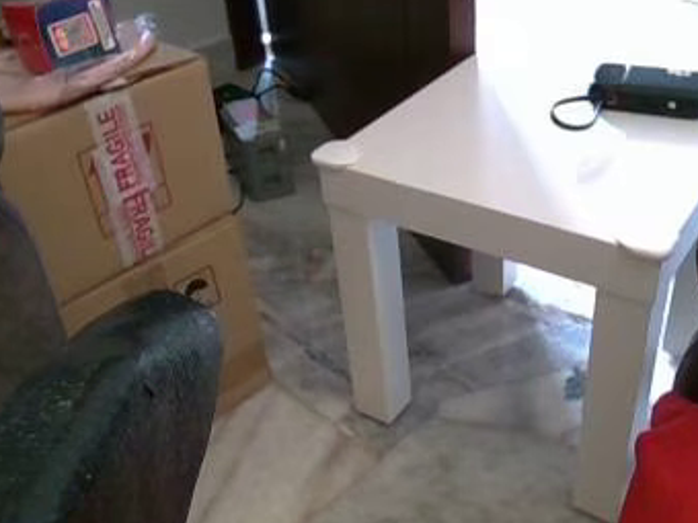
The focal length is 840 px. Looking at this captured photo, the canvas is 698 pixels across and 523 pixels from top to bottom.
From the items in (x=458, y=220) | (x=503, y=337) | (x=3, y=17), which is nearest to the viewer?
(x=458, y=220)

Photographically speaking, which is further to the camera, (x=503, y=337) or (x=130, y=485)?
(x=503, y=337)

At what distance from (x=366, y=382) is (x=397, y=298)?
0.118 metres

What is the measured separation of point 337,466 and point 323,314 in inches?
10.57

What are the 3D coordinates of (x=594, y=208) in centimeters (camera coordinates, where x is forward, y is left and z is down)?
(68.4, -20.6, -4.5)

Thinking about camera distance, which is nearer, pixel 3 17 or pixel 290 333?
pixel 3 17

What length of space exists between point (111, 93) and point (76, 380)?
76.0cm

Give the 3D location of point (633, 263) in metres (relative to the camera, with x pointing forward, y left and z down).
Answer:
(0.638, -0.224, 0.002)

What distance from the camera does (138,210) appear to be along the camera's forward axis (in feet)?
2.764

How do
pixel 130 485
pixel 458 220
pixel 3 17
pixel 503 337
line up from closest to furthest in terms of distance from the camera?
pixel 130 485
pixel 458 220
pixel 3 17
pixel 503 337

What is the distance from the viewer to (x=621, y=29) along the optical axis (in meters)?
0.979

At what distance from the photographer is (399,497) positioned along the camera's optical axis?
0.876 m

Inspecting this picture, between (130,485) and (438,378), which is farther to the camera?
(438,378)

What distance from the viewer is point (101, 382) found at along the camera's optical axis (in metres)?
0.075

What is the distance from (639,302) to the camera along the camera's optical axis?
2.145ft

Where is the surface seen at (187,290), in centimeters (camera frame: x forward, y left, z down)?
(90.7, 17.0, 3.1)

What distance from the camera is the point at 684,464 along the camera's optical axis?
333 mm

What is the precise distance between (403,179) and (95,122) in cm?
28.6

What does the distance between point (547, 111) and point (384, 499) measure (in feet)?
1.440

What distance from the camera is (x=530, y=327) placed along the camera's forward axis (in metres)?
1.064

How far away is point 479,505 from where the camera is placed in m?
0.856

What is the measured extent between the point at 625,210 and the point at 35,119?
0.513 meters

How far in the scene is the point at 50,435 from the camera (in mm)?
68
